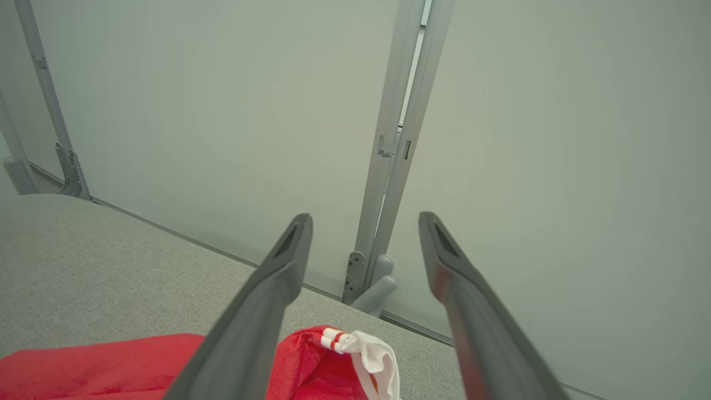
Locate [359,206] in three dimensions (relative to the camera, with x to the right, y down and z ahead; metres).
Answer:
(0.009, 0.015, 0.523)

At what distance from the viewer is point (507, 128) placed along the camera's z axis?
15.34 inches

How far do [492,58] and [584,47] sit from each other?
0.338 ft

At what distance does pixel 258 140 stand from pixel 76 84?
1.746 feet

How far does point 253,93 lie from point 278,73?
68 mm

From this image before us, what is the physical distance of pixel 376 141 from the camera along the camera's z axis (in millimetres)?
461

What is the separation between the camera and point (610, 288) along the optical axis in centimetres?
42.9

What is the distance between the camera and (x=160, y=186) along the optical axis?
26.57 inches

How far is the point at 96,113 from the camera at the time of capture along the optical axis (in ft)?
2.137

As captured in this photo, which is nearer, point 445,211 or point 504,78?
point 504,78

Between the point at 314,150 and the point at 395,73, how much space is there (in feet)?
0.638

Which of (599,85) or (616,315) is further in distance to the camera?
(616,315)

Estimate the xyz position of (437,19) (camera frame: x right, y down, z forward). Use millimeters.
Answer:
(111, -239, 358)

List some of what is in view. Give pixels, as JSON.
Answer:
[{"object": "garment", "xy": [99, 369]}]

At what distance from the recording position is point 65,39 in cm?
59.4

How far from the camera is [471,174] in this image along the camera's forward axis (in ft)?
1.421

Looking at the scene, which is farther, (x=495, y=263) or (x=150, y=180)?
(x=150, y=180)

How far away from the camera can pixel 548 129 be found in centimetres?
37.2
